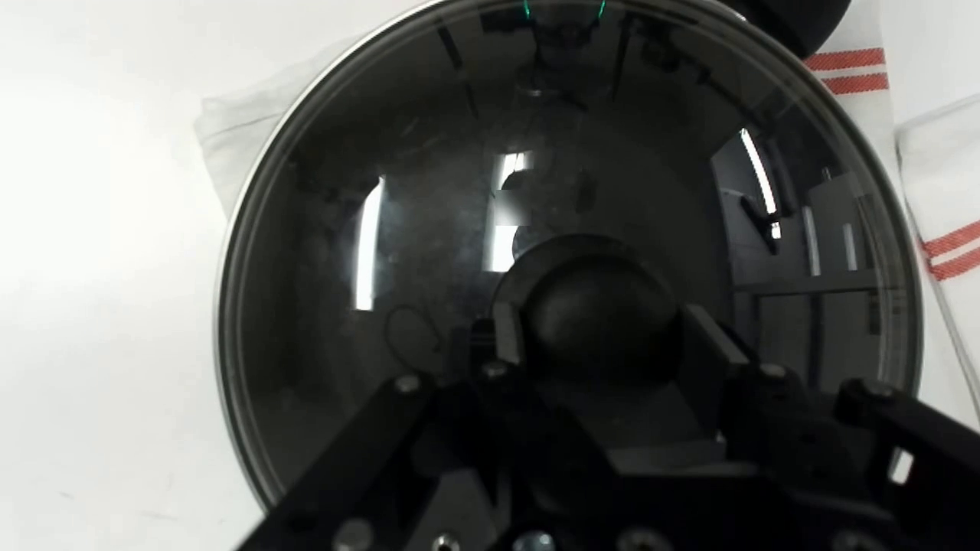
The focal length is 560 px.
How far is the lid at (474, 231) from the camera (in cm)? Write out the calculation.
Actual span ≈ 24.7 cm
Edges: (223, 277), (874, 158)
Span in the image = √((874 − 223)² + (277 − 158)²) = 662 px
Depth = focal length × actual span / span in the image = 560 × 24.7 / 662 = 20.9 cm
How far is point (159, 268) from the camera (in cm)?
31.0
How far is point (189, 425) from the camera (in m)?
0.309
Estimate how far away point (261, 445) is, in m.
0.209
